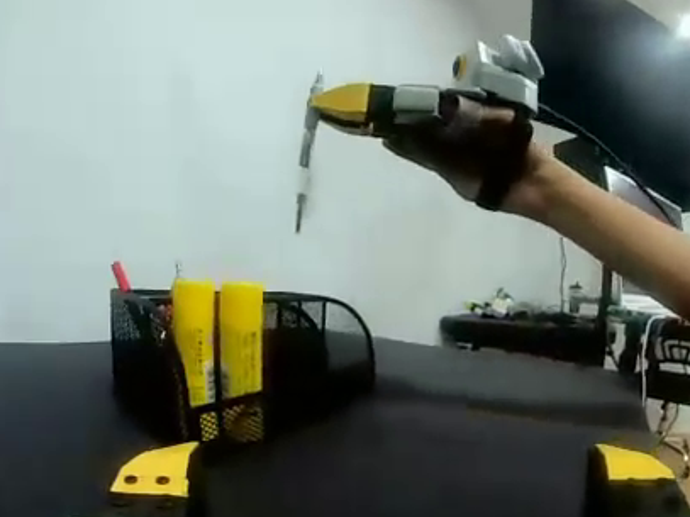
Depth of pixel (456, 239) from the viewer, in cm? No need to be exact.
143 cm

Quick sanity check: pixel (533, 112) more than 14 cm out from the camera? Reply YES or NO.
YES

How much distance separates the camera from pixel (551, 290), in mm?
2315 mm

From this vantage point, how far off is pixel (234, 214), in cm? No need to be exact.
71 cm

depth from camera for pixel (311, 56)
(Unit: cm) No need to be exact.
83 cm

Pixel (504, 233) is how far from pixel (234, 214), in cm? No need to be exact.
161 cm

